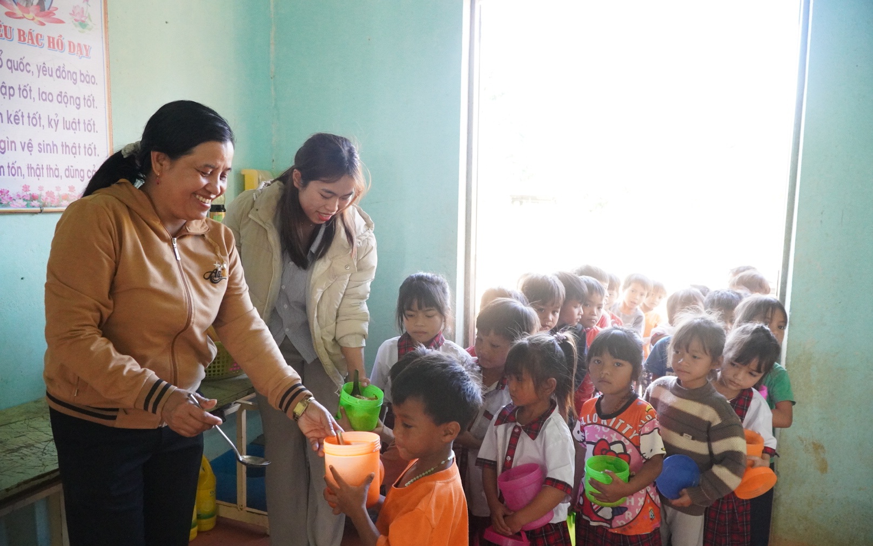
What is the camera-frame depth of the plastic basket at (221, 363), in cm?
242.0
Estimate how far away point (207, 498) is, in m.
2.805
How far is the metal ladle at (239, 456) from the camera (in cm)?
154.4
